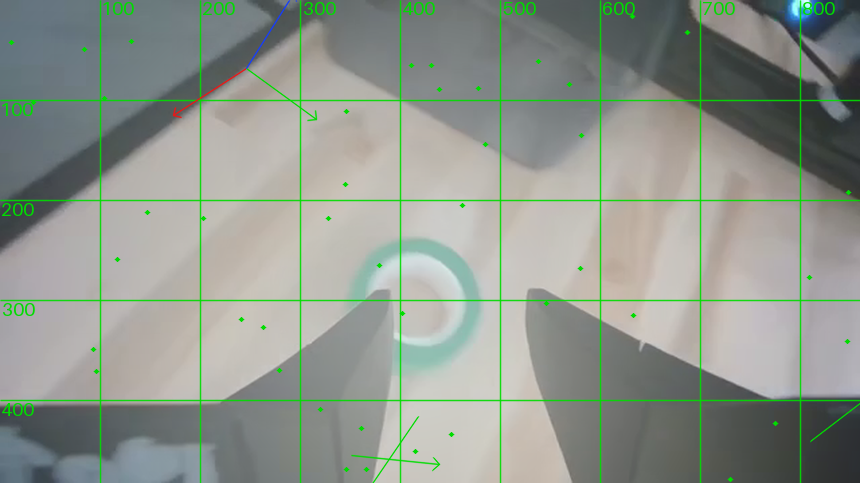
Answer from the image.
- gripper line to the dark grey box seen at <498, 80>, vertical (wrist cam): 0.054 m up.
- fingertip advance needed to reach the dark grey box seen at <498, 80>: 0.154 m.
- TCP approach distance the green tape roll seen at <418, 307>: 0.098 m.
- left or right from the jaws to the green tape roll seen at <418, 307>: Left.
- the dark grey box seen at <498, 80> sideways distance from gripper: 0.026 m right.
